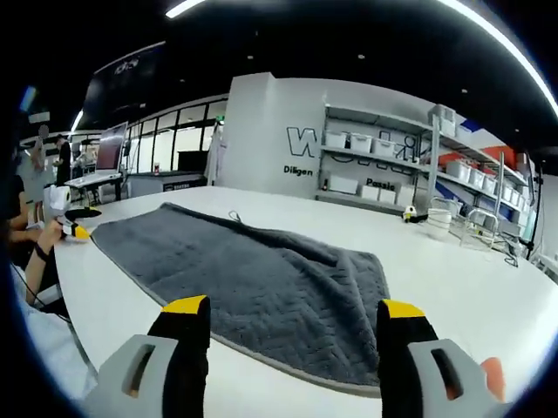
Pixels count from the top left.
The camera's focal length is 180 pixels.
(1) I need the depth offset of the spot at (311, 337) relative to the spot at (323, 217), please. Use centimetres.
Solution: -57.2 centimeters
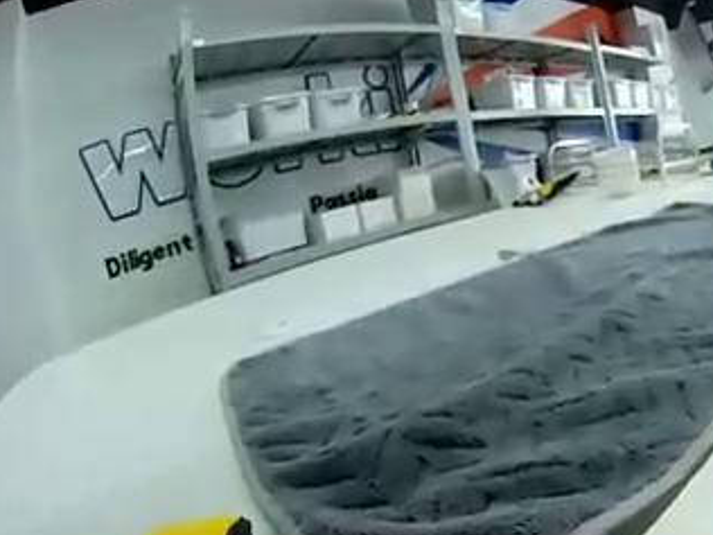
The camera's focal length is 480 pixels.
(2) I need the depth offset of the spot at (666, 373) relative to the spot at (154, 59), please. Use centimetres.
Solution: -232.5 centimeters
